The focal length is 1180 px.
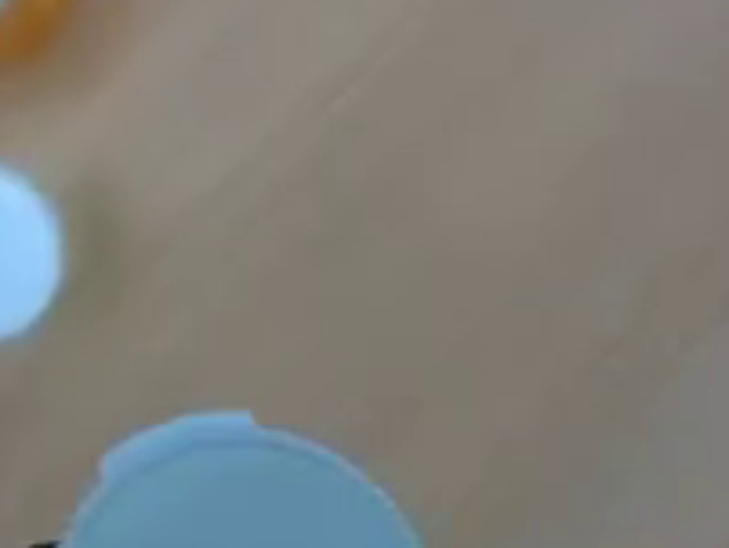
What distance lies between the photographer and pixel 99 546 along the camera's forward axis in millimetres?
71

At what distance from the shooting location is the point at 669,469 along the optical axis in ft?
0.963

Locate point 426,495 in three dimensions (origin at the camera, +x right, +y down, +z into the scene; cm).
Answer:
(1.2, 4.4, 24.1)

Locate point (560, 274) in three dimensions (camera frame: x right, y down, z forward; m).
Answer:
(0.036, 0.001, 0.242)

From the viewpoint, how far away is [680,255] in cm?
24.4

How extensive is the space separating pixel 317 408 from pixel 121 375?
40 mm

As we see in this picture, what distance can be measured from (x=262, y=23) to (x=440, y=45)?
0.034 m

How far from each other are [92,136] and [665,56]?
10.8cm

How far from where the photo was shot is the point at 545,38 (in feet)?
0.783

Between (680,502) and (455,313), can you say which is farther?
(680,502)

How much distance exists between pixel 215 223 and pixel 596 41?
0.078m

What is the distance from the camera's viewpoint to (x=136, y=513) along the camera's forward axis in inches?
2.83

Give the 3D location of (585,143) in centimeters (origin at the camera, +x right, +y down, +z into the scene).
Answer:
(4.0, -2.4, 24.1)

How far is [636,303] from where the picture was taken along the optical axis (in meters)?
0.244

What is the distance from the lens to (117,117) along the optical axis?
0.755 ft

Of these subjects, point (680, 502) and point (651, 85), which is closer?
point (651, 85)

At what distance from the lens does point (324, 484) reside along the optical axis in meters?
0.075

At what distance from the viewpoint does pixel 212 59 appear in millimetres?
232

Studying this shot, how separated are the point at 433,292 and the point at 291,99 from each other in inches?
1.82

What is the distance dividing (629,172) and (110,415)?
110mm

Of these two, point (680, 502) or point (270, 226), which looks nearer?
point (270, 226)
